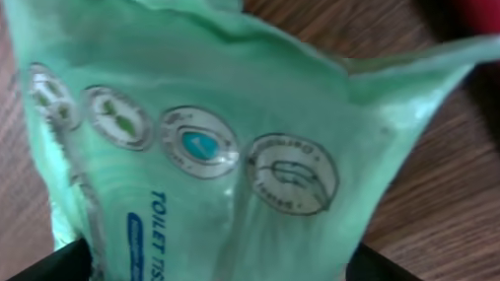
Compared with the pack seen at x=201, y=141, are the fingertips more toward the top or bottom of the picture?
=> bottom
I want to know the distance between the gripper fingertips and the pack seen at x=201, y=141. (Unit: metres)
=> 0.04
